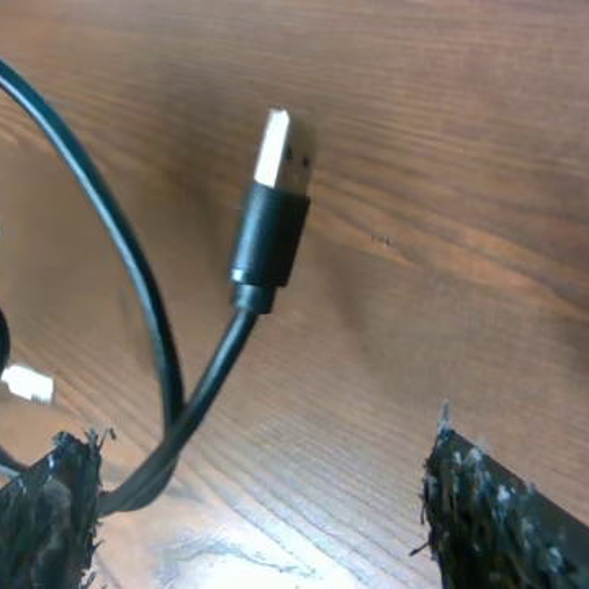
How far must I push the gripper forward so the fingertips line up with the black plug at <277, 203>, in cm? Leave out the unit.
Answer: 7.7
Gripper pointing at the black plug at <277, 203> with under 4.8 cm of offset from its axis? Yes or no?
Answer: yes
